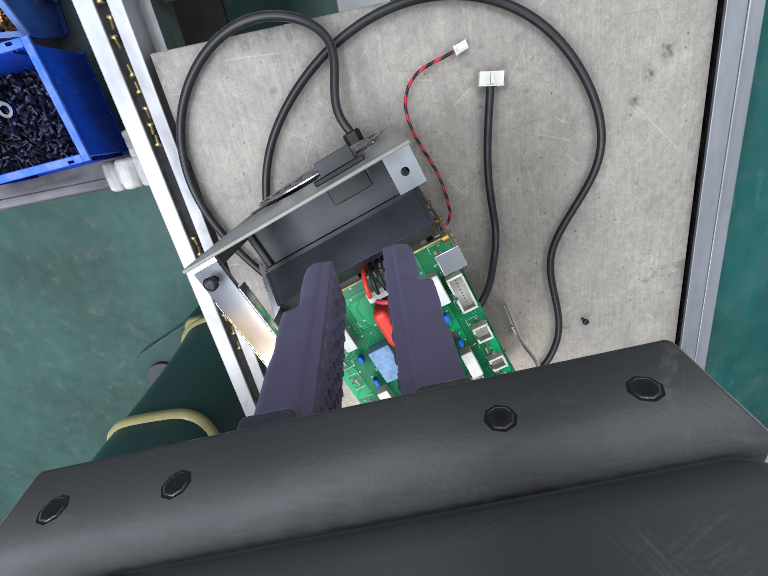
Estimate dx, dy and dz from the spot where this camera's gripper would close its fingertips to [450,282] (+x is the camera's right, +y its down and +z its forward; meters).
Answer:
(0.055, 0.001, 0.130)

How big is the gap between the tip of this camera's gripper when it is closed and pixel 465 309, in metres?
0.151

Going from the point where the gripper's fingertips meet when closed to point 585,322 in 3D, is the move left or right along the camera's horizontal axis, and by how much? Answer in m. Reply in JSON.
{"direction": "right", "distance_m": 0.255}

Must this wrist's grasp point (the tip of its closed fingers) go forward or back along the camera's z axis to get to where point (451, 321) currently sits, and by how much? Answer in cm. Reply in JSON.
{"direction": "forward", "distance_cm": 14.5}

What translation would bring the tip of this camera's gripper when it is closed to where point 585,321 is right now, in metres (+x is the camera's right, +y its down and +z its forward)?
(0.255, 0.046, 0.336)

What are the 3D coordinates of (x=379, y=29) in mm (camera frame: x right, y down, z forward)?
(-4, -241, 371)

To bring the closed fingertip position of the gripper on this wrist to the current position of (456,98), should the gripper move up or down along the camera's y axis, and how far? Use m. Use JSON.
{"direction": "up", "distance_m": 0.184}

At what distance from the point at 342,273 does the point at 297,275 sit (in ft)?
0.103

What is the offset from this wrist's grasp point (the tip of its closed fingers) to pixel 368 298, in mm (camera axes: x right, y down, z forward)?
(-3, 12, 114)

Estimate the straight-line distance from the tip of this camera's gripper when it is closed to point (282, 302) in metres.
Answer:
0.132

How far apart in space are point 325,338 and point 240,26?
1.222 ft

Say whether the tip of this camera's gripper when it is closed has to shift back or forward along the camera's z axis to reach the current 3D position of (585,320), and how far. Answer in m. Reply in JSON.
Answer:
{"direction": "forward", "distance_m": 0.336}

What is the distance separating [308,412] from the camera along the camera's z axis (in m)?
0.086

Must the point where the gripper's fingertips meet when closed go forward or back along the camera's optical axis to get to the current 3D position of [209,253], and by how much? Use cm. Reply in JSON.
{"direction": "forward", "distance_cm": 5.2}

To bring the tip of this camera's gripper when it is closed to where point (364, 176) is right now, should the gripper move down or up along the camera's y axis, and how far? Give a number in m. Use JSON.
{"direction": "up", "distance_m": 0.055}

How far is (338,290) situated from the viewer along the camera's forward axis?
0.144 metres

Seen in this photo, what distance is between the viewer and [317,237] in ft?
0.889

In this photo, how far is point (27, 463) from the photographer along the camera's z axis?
5.385 feet

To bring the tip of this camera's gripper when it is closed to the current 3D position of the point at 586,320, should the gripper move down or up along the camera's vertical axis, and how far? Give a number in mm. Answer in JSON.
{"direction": "down", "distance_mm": 44}
